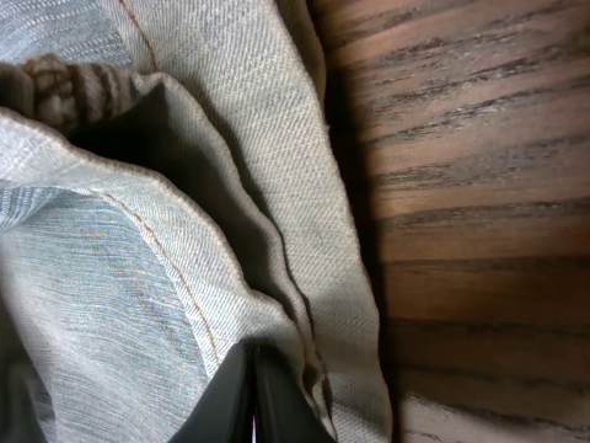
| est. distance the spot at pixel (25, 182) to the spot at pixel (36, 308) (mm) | 86 |
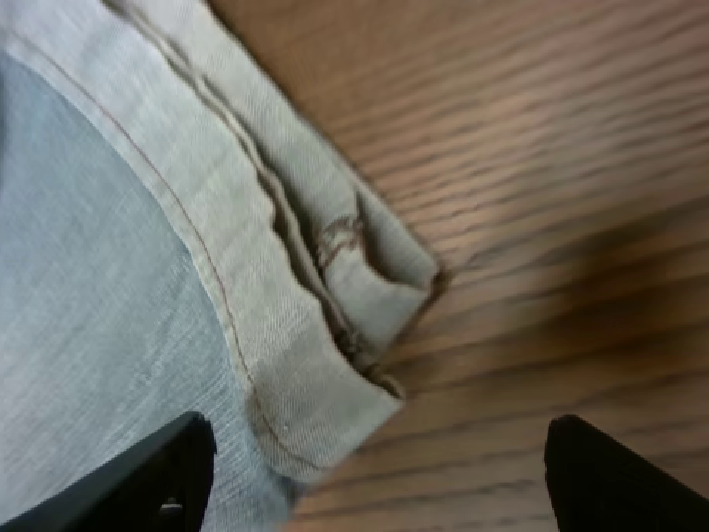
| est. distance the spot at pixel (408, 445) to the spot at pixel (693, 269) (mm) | 87 |
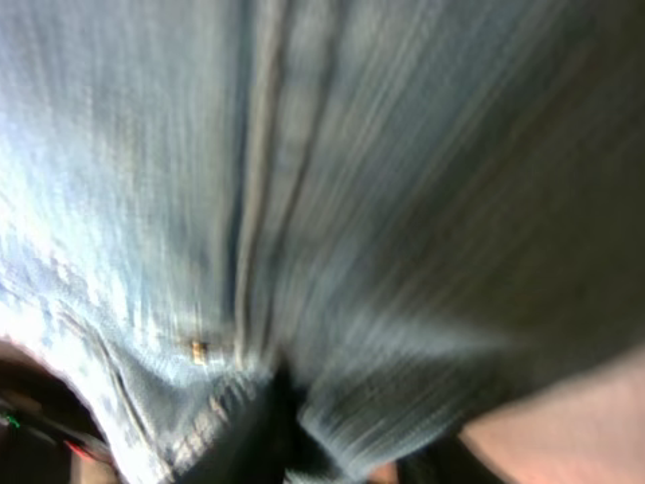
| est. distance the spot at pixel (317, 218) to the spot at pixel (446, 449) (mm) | 42 |
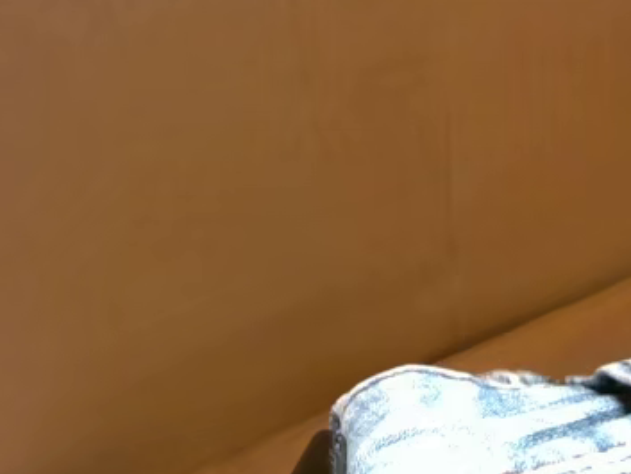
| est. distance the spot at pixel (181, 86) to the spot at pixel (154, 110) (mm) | 28 |
